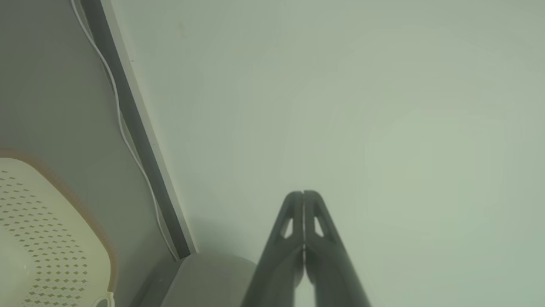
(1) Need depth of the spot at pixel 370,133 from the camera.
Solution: 0.707 metres
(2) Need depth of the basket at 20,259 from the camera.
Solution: 0.489 metres
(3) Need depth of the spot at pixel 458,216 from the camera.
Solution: 0.759 metres
